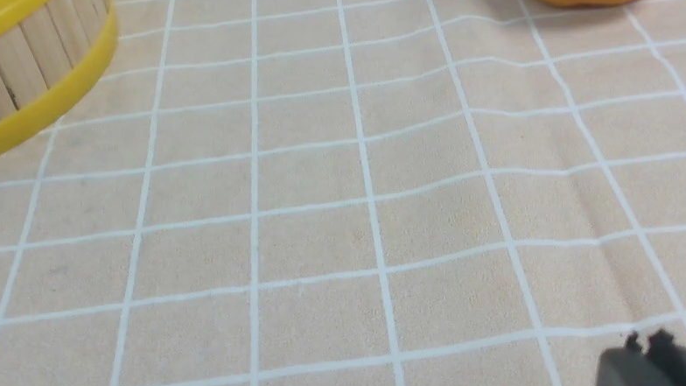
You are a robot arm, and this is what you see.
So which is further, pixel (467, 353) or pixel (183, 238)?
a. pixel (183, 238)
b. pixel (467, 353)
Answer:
a. pixel (183, 238)
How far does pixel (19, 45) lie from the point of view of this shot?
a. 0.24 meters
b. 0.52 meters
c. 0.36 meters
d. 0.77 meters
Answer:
c. 0.36 meters
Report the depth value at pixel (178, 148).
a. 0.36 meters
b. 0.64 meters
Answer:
a. 0.36 meters
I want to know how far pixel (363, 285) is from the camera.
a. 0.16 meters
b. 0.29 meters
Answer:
b. 0.29 meters
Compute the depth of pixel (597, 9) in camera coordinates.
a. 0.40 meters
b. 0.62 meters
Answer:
a. 0.40 meters
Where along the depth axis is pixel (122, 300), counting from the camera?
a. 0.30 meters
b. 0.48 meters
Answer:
a. 0.30 meters
